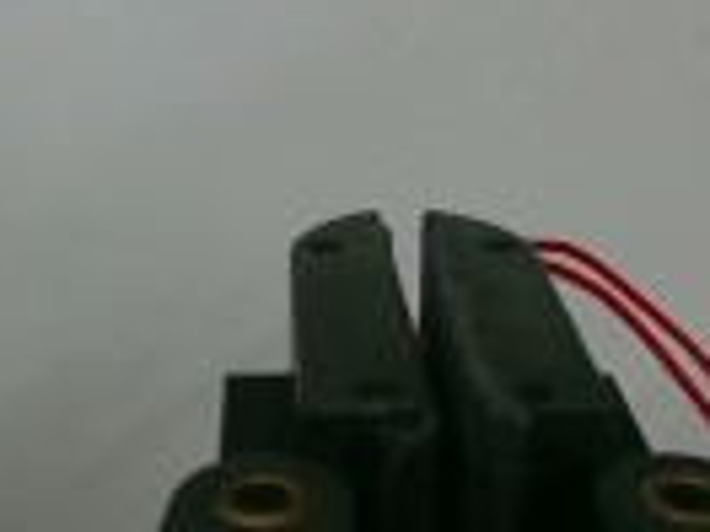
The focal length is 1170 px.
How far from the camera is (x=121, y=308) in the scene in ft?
0.621

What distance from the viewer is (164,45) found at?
0.219 meters

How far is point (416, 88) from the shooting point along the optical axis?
21.4 cm

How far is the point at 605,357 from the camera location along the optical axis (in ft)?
0.608

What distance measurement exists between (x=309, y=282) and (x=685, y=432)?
0.103m

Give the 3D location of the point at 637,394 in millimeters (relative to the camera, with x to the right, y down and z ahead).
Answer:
(43, 20, 182)

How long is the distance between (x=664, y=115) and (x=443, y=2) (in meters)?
0.047

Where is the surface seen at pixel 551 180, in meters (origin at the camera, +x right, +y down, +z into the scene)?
(0.034, -0.015, 0.204)

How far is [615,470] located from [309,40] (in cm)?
15.8

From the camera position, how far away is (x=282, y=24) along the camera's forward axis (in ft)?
0.729

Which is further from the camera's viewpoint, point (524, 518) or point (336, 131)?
point (336, 131)

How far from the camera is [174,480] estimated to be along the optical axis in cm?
17.4

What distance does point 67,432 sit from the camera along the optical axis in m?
0.178

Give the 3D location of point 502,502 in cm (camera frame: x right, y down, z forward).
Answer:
(1.0, 1.6, 7.8)

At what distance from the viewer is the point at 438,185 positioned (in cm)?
20.3

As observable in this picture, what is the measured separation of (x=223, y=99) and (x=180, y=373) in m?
0.056

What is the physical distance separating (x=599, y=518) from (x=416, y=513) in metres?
0.014

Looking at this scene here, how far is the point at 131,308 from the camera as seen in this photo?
18.9 cm

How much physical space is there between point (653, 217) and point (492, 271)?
113mm
